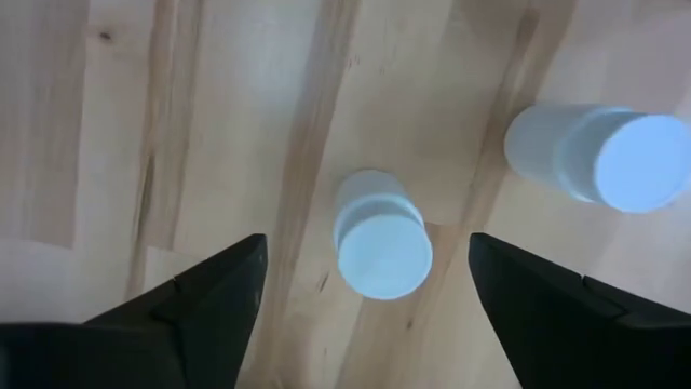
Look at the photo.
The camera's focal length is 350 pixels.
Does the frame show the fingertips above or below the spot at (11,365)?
Above
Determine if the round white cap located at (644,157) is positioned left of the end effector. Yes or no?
No
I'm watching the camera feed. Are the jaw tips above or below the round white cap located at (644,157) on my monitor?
Below
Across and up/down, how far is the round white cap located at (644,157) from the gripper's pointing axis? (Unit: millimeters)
93 mm right and 25 mm up
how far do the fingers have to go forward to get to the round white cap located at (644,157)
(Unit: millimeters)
Approximately 20 mm
